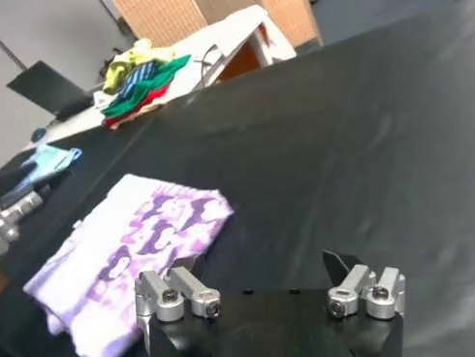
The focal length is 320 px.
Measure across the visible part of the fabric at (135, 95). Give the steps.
Physical span ≈ 32.0 cm
Endpoints: (107, 117), (188, 56)
Span in pixels = √((188 − 107)² + (117 − 56)²) = 101 px
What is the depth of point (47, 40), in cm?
325.6
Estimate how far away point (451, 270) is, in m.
0.207
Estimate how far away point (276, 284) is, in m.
0.270
